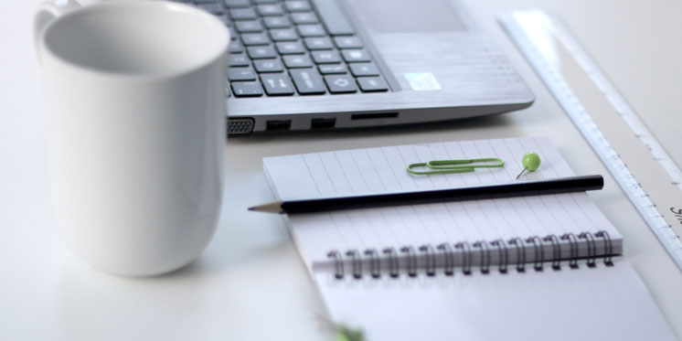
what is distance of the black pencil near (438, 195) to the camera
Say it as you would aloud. Sixty-one centimetres.
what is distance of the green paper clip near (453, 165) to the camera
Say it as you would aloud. Sixty-five centimetres.
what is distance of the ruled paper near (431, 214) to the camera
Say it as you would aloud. Sixty-one centimetres.
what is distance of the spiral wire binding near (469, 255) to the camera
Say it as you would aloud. Fifty-eight centimetres.
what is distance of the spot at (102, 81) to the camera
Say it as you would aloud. Fifty centimetres.
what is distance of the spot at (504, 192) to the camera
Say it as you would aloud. Sixty-two centimetres.
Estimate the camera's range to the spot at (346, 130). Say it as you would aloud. Sixty-nine centimetres.
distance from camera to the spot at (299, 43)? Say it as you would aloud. Seventy-two centimetres.
